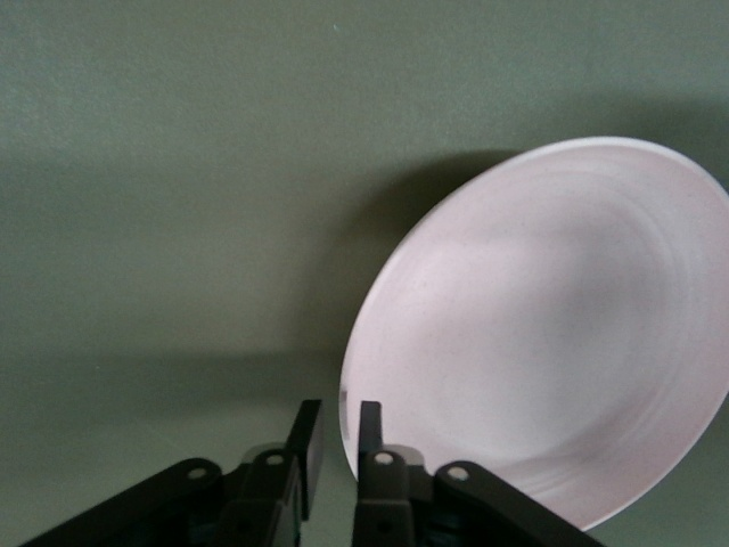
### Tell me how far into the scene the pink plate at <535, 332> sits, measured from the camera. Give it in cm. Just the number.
20.5

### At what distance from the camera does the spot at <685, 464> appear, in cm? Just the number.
26.1

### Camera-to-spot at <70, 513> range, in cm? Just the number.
20.6

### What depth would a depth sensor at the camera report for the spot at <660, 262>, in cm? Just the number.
19.8

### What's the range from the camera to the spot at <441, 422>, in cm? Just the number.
20.6

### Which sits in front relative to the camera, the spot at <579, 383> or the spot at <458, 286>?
spot at <458, 286>

